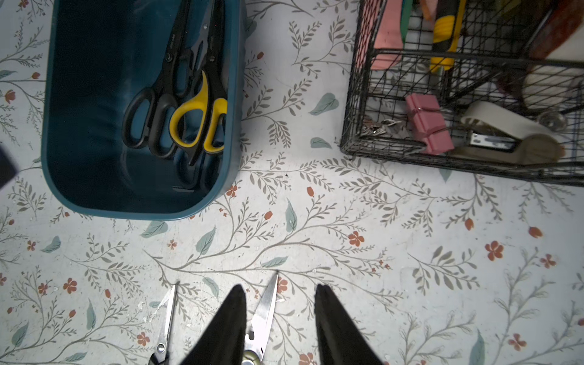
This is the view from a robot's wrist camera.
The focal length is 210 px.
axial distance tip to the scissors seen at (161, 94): 178 millimetres
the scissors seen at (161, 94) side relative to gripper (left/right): left
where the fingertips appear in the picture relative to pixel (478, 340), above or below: above
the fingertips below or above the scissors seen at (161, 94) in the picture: below
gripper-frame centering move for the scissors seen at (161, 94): left 137 millimetres and up 65 millimetres
